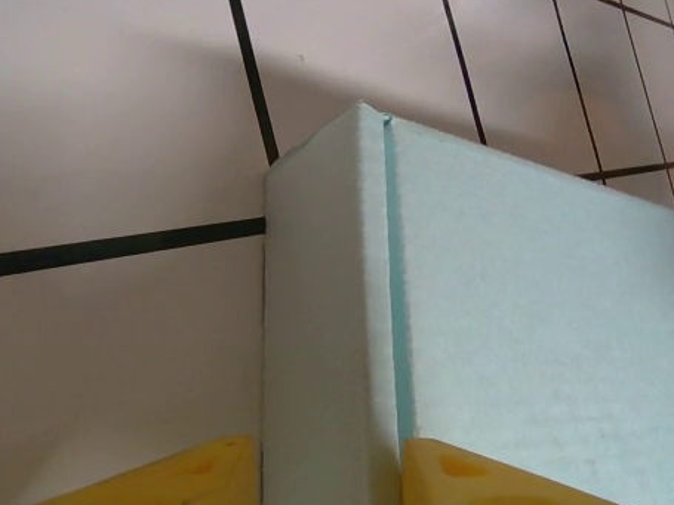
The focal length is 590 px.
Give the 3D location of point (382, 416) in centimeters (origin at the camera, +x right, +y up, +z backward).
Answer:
(0.7, -2.7, -9.5)

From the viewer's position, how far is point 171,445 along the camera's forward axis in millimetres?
113

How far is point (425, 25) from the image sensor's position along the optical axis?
205 millimetres

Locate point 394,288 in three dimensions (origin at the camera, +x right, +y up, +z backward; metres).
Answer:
(0.010, -0.006, -0.104)

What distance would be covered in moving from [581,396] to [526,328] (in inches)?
0.88

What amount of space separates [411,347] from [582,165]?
20.5 centimetres

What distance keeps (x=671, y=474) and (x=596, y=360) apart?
1.53 inches

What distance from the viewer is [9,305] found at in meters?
0.098

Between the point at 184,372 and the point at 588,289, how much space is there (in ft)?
0.315

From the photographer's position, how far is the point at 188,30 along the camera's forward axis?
13.5 centimetres

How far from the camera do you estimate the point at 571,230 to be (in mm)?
144

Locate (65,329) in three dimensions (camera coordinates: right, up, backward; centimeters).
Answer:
(-4.9, -1.4, -10.4)

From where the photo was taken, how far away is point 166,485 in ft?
0.239

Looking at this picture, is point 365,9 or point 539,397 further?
point 365,9

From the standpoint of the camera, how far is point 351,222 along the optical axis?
0.105m

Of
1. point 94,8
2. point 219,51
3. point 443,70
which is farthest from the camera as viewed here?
point 443,70

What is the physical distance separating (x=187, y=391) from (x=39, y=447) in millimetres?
29

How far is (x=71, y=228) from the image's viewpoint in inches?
4.25

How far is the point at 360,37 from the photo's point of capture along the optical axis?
179mm

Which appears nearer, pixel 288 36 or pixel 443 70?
pixel 288 36

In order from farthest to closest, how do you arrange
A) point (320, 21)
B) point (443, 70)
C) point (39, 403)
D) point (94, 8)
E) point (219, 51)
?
point (443, 70)
point (320, 21)
point (219, 51)
point (94, 8)
point (39, 403)

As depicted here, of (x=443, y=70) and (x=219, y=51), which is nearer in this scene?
(x=219, y=51)

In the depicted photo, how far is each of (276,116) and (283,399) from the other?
0.235 ft
